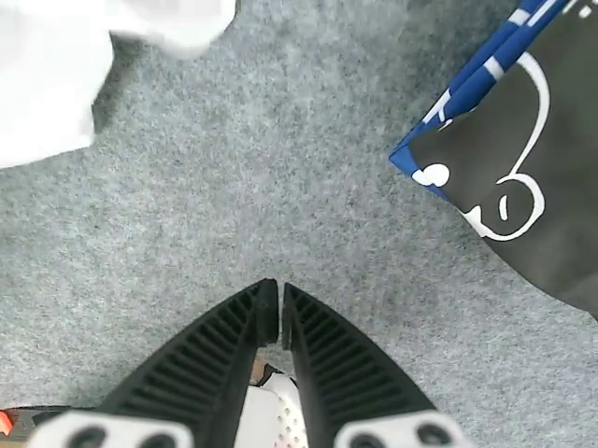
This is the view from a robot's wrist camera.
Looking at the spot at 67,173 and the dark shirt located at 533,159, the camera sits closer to the dark shirt located at 533,159.
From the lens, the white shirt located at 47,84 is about 18.4 cm away.
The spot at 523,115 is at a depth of 15.1 cm.
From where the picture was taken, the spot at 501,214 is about 17.3 cm away.
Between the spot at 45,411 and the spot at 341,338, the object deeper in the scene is the spot at 45,411.
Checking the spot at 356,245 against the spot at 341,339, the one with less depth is the spot at 341,339.
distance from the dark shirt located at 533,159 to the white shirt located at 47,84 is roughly 20.4 cm
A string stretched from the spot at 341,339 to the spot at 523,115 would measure 10.7 cm.
